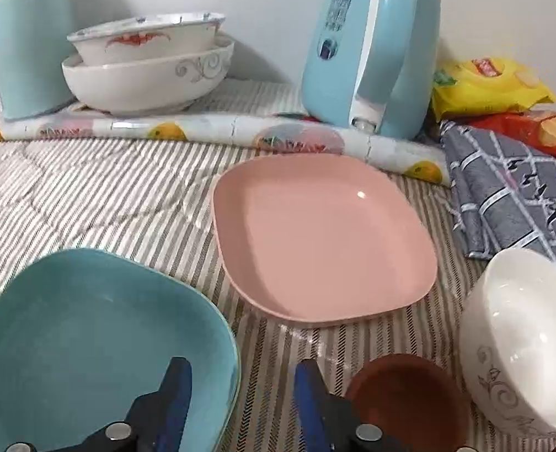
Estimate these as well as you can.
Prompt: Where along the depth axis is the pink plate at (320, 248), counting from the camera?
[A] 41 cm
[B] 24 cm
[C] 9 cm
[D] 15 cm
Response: B

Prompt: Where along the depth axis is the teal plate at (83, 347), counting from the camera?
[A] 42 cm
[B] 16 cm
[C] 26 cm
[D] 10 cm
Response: B

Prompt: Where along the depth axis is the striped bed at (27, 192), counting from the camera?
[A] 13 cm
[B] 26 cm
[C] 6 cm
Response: B

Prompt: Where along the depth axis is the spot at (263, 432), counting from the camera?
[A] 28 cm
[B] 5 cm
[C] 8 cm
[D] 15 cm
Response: D

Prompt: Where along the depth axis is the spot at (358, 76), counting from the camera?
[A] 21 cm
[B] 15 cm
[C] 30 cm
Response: C

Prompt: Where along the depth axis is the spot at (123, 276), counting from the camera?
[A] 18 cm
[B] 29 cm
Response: A

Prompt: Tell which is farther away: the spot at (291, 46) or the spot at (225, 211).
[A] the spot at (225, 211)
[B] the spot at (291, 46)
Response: B

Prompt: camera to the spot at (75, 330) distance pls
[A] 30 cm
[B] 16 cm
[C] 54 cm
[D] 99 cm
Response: B

